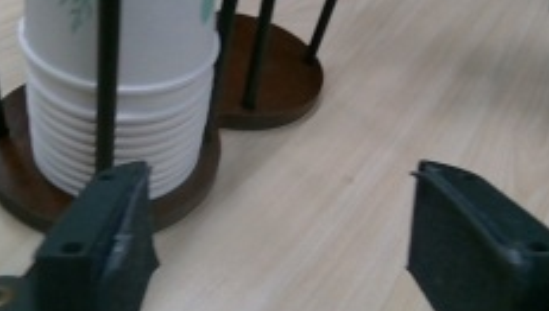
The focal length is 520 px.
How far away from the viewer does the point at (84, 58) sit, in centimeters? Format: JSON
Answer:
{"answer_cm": 16.2}
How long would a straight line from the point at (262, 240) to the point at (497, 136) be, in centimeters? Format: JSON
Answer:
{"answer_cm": 18.0}
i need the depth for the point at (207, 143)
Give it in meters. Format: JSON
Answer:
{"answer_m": 0.242}
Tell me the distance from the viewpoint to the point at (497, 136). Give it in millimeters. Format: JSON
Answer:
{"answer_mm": 324}
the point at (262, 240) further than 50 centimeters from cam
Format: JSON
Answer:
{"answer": false}
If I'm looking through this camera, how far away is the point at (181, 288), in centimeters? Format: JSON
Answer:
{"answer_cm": 19.6}
